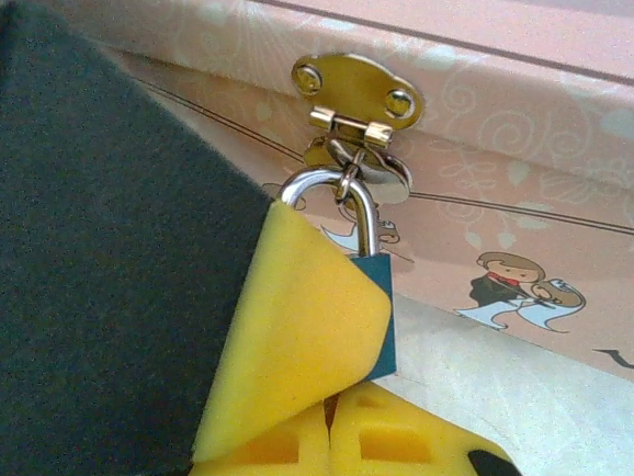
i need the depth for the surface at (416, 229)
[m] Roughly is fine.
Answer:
Roughly 0.13 m.
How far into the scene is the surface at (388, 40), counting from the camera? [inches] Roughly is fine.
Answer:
That's 3 in.
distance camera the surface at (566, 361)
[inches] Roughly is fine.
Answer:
About 8 in from the camera.
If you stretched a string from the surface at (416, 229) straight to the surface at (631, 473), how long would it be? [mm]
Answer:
About 158 mm.
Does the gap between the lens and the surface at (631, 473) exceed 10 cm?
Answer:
yes
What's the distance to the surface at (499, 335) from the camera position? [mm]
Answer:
I'd say 198 mm.
